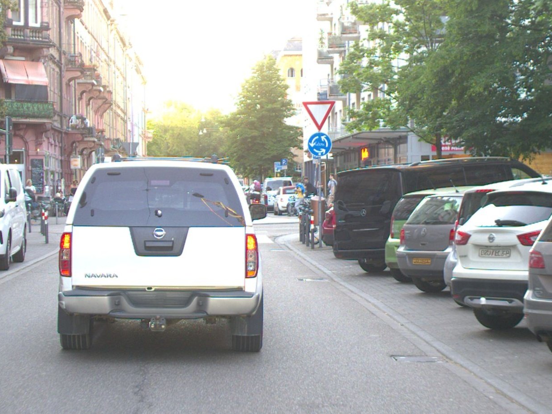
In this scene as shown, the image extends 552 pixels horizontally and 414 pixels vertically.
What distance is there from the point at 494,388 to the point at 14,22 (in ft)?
180

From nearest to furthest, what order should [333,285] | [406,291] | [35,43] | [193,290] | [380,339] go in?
[193,290]
[380,339]
[406,291]
[333,285]
[35,43]

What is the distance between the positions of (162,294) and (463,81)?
2336 centimetres

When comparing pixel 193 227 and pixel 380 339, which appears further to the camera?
pixel 380 339

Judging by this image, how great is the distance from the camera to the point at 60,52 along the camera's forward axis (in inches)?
2819

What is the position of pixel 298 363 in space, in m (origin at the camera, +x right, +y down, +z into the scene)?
(0.20, 1.38, 13.69)

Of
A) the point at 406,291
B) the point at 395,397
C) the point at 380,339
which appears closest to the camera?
the point at 395,397

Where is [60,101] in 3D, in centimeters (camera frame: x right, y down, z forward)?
(-1001, -486, 7166)

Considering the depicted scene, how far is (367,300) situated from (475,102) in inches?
796

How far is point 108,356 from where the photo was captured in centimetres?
1388

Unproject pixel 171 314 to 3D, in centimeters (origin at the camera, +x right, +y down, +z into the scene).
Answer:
(-88, 90, 1300)

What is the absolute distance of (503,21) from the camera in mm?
35516

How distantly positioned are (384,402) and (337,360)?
270 centimetres

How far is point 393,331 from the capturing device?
665 inches

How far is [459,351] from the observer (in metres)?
14.9

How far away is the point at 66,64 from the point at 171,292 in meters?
66.3

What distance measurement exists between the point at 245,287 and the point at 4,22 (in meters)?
54.2

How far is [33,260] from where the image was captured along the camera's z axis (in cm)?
3081

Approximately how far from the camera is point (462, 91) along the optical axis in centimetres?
3683

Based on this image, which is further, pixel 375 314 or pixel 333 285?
pixel 333 285

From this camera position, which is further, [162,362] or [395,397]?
[162,362]

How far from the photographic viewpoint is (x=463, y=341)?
1576cm

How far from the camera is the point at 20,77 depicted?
70.0m
